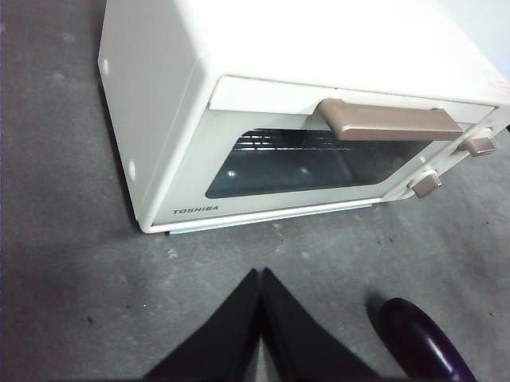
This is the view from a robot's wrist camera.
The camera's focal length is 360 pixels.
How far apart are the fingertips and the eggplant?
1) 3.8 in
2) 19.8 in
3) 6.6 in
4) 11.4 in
4)
